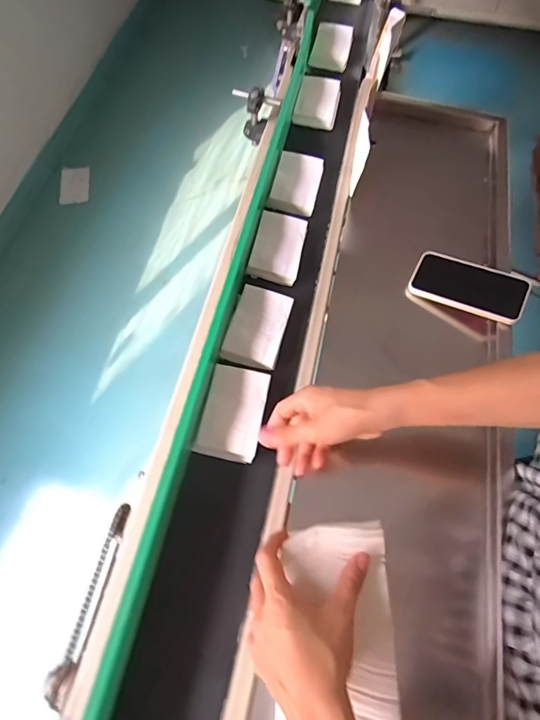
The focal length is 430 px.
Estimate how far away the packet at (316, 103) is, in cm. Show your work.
Opposite edges: (322, 77), (311, 128)
True size ≈ 9.4 cm
Size in the image = sqrt((322 - 311)^2 + (128 - 77)^2) = 52 px
Depth = focal length * true size / size in the image = 430 * 9.4 / 52 = 77.7 cm
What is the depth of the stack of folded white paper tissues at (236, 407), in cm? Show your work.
Opposite edges: (243, 368), (222, 458)
True size ≈ 11.1 cm
Size in the image = sqrt((243 - 222)^2 + (458 - 368)^2) = 92 px
Depth = focal length * true size / size in the image = 430 * 11.1 / 92 = 51.9 cm
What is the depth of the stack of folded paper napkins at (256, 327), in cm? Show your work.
Opposite edges: (267, 290), (245, 366)
True size ≈ 10.4 cm
Size in the image = sqrt((267 - 245)^2 + (366 - 290)^2) = 79 px
Depth = focal length * true size / size in the image = 430 * 10.4 / 79 = 56.6 cm
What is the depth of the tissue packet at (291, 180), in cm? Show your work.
Opposite edges: (303, 154), (288, 213)
True size ≈ 9.5 cm
Size in the image = sqrt((303 - 288)^2 + (213 - 154)^2) = 61 px
Depth = focal length * true size / size in the image = 430 * 9.5 / 61 = 67.0 cm
